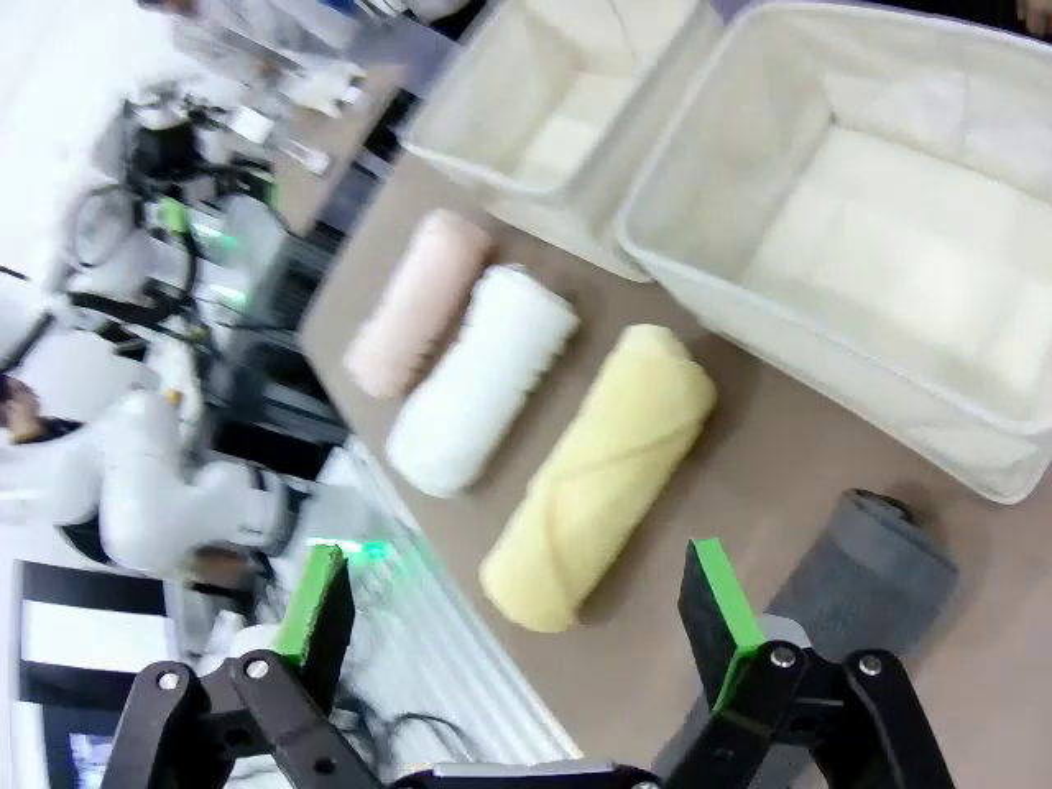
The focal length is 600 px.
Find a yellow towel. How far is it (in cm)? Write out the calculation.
Location: (648, 403)
Opposite edges: (514, 620), (682, 347)
Span in pixels = √((682 − 514)² + (620 − 347)²) = 321 px
Real span ≈ 21.6 cm
Distance = focal length × real span / span in pixels = 600 × 21.6 / 321 = 40.4 cm
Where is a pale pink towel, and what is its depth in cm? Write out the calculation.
Location: (424, 295)
Opposite edges: (367, 391), (465, 220)
Span in pixels = √((465 − 367)² + (391 − 220)²) = 197 px
Real span ≈ 20.9 cm
Distance = focal length × real span / span in pixels = 600 × 20.9 / 197 = 63.7 cm
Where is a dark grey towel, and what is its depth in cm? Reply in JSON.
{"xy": [875, 582], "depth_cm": 23.5}
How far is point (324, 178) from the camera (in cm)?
147.9
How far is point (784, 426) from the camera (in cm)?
36.9
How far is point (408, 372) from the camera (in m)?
0.62
